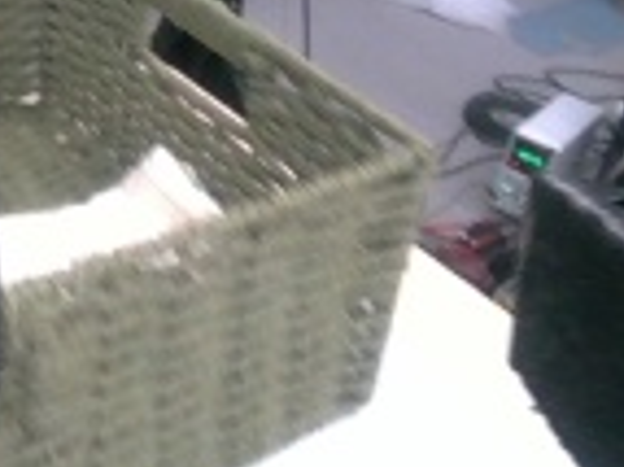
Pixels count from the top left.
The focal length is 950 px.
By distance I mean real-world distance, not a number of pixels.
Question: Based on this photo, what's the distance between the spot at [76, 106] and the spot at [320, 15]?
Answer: That's roughly 187.3 cm.

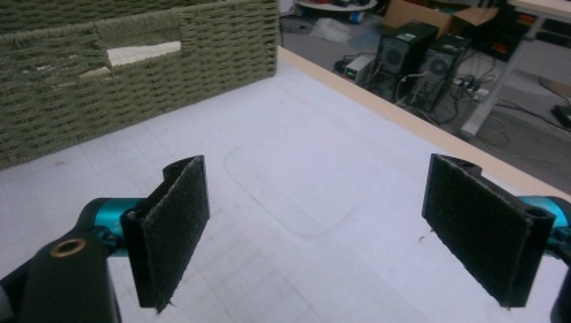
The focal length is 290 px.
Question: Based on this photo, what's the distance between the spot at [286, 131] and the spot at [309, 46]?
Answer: That's roughly 208.5 cm.

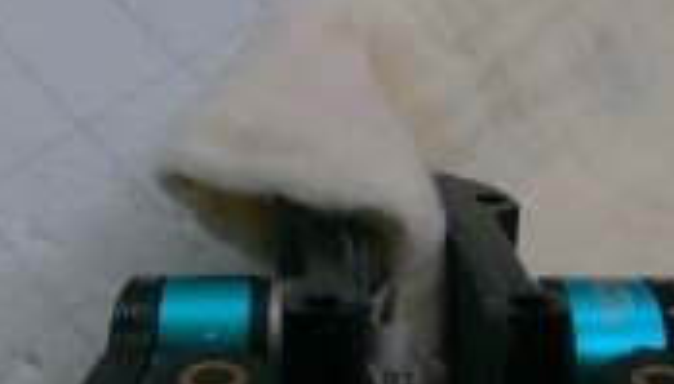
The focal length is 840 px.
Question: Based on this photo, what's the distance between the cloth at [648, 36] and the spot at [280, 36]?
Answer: That's roughly 6.6 cm.

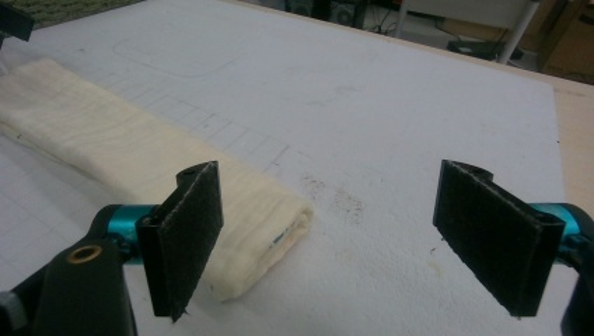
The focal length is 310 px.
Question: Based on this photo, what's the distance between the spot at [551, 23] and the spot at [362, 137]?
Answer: That's roughly 240.3 cm.

